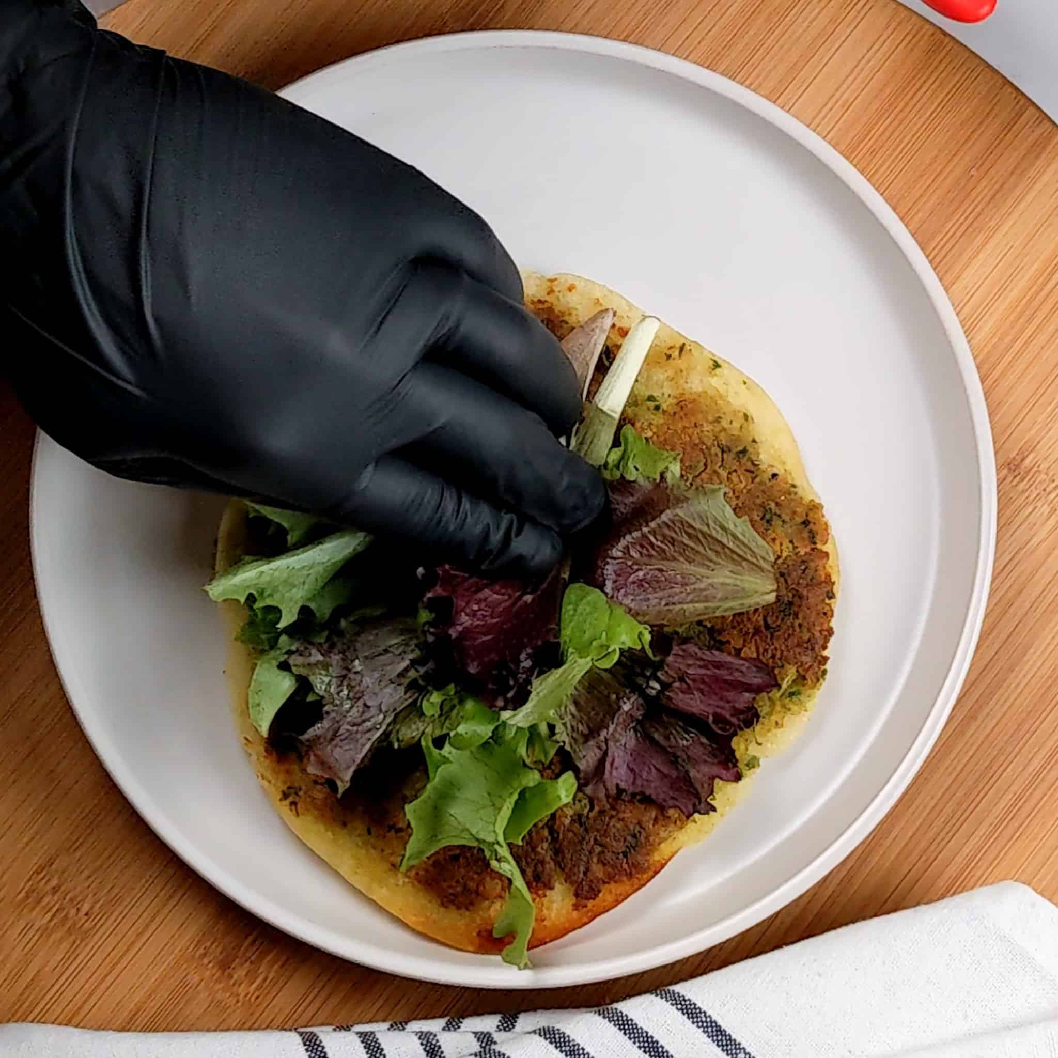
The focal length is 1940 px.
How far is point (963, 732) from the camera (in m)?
0.543
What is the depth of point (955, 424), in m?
0.533
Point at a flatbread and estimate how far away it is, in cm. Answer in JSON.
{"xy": [703, 442], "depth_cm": 53.3}
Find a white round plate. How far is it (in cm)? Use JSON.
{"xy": [714, 277], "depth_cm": 54.7}
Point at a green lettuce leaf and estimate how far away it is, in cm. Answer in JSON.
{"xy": [486, 818], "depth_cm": 48.8}
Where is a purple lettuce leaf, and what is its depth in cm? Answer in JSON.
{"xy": [652, 737], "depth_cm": 50.8}
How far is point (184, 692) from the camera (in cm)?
54.7
